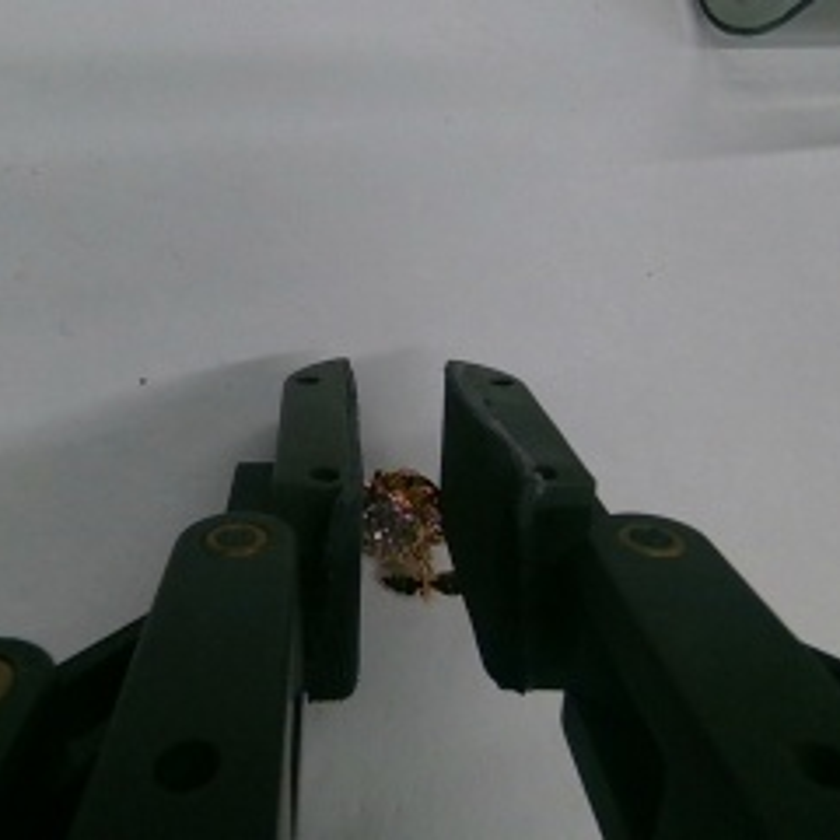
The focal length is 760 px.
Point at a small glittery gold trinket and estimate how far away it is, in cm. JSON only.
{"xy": [404, 530], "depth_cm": 9.9}
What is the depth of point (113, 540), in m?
0.101
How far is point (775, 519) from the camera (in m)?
0.142
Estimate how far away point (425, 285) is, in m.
0.125
